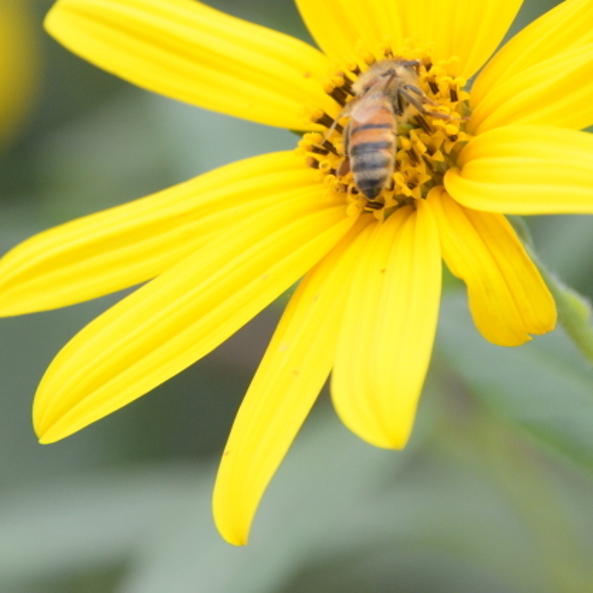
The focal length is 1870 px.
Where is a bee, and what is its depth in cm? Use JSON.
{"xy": [380, 121], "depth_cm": 17.0}
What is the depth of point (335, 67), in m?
0.187
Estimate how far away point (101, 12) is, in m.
0.180
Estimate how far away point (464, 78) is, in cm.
17.9
